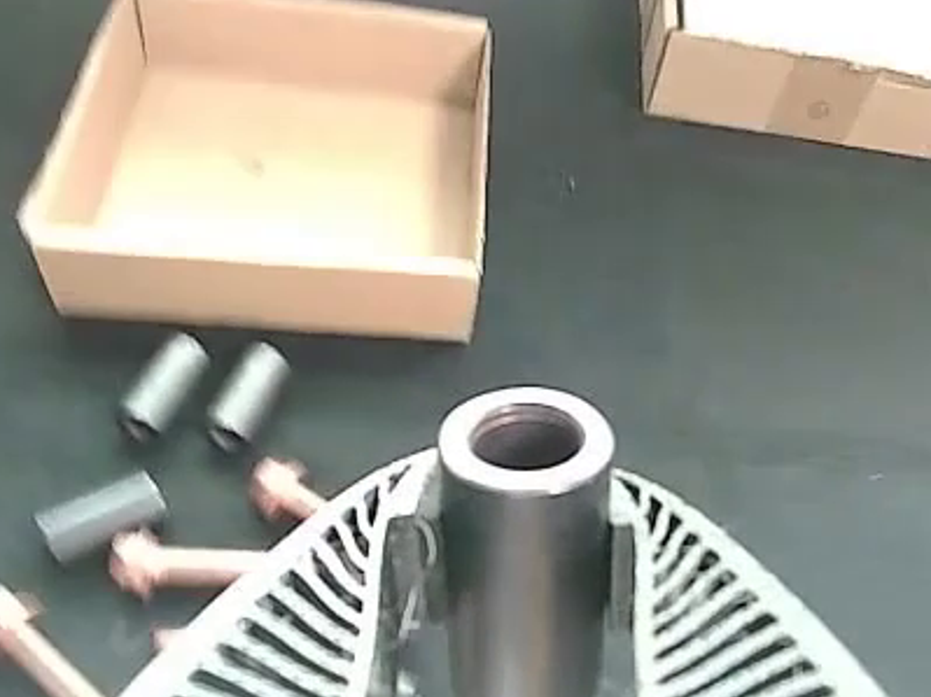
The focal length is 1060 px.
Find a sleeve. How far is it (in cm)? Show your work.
Position in the image: (519, 576)
Endpoints: (437, 557), (609, 565)
Span in pixels = sqrt((609 - 437)^2 + (565 - 557)^2) = 172 px
Real span ≈ 2.0 cm
Distance = focal length * real span / span in pixels = 1060 * 2.0 / 172 = 12.3 cm
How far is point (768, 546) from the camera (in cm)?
38.8
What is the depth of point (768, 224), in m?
0.50
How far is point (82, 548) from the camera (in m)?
0.34
